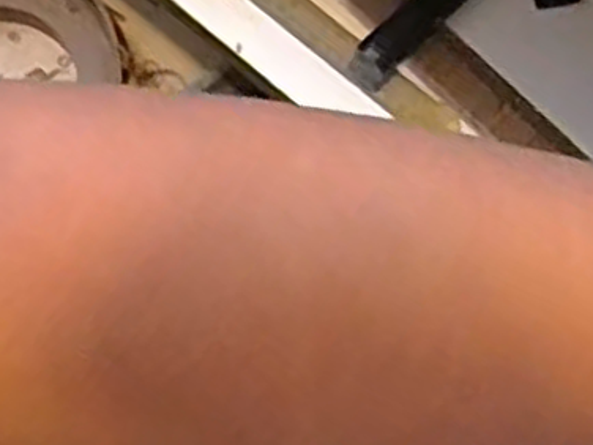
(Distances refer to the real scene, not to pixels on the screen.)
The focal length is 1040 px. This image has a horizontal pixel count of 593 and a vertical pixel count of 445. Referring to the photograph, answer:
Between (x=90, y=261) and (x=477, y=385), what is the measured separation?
83 millimetres

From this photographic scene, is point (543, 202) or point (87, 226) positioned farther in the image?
point (543, 202)

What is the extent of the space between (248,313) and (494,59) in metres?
0.470

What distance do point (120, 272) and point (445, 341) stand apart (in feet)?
0.216

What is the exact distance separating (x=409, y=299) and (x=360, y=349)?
0.014 meters

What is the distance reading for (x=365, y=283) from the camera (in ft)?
0.663

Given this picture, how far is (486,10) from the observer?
0.638m

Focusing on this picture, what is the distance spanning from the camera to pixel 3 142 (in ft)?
0.637

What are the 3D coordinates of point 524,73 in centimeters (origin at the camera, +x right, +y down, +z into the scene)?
(14.0, -9.2, 63.5)

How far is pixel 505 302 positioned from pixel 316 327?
0.125 ft

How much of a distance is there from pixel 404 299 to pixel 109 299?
57 millimetres

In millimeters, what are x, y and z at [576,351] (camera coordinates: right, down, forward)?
(56, 26, 214)

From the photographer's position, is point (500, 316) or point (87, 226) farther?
point (500, 316)

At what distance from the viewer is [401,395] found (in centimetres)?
21.3

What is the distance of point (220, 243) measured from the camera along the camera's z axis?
195mm

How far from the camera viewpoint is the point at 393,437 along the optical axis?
0.727 feet

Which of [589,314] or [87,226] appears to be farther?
[589,314]

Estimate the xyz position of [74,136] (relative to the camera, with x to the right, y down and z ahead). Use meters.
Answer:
(-0.043, -0.017, 0.198)

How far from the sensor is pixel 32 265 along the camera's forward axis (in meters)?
0.184

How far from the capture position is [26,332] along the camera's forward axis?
18.6 centimetres

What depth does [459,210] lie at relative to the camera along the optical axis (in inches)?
8.20
